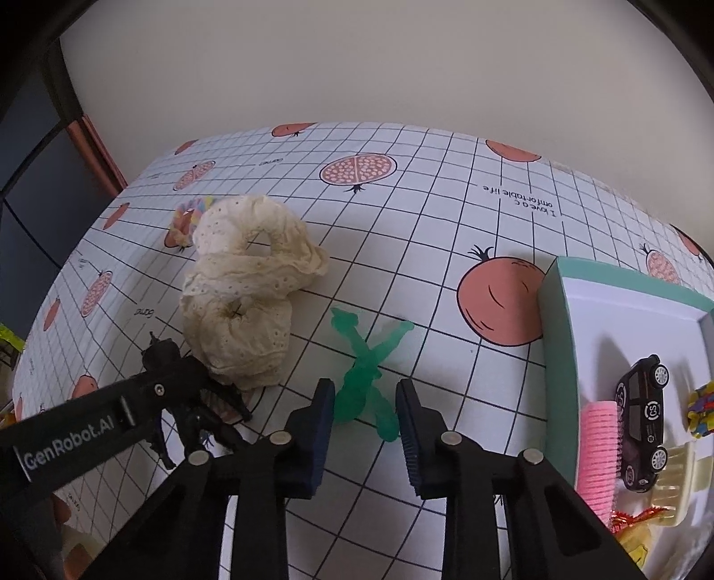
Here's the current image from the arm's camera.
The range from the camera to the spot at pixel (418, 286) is 159 mm.
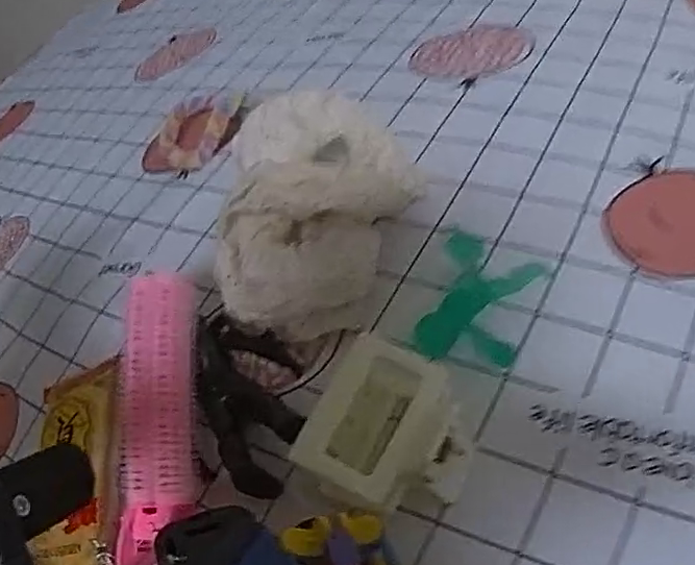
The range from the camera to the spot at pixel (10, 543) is 103 mm.
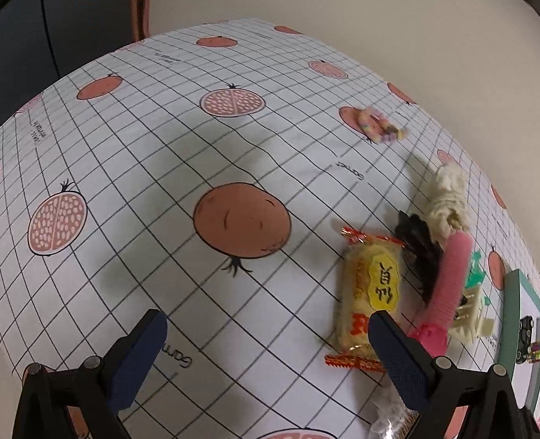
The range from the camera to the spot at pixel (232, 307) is 142 mm.
